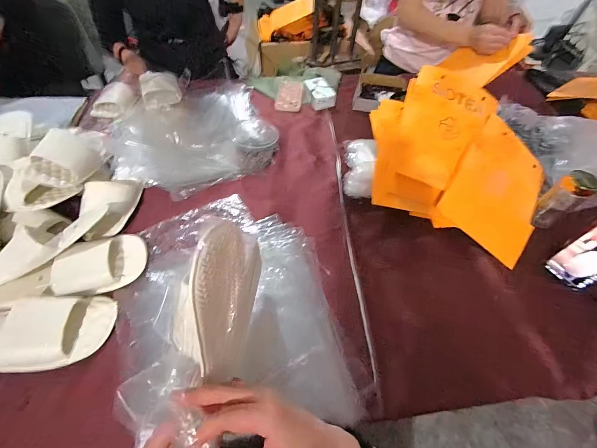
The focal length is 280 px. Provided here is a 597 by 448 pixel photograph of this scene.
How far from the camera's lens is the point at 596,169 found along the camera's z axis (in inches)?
26.28

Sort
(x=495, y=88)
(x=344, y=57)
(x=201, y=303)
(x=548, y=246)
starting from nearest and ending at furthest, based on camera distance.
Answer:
(x=201, y=303) → (x=548, y=246) → (x=495, y=88) → (x=344, y=57)

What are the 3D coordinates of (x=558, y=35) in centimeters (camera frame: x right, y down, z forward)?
(155.2, -112.3, 168.1)

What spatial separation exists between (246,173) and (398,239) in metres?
0.399

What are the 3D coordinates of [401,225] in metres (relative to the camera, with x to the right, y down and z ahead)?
(0.220, 0.002, 0.604)

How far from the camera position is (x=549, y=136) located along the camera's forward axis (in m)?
0.709

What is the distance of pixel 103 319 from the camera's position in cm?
49.3

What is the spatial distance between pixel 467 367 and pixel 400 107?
0.545 meters

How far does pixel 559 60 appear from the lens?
1688 millimetres

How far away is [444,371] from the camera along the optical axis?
449 mm

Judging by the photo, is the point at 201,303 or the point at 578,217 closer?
the point at 201,303

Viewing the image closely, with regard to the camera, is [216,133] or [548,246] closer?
[548,246]

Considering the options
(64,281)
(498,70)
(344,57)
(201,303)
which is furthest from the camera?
(344,57)

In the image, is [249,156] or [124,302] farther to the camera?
[249,156]

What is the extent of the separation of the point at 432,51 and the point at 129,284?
1.315 metres

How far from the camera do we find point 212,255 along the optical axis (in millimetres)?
280

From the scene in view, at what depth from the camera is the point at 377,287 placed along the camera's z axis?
1.733 feet

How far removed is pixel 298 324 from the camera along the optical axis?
1.629ft

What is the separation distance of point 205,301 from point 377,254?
0.388 metres

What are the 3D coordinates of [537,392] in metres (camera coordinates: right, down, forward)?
(0.361, 0.254, 0.426)

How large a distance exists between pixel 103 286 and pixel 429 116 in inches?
29.74

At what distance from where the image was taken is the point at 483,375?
0.436 m

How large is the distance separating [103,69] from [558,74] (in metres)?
2.493
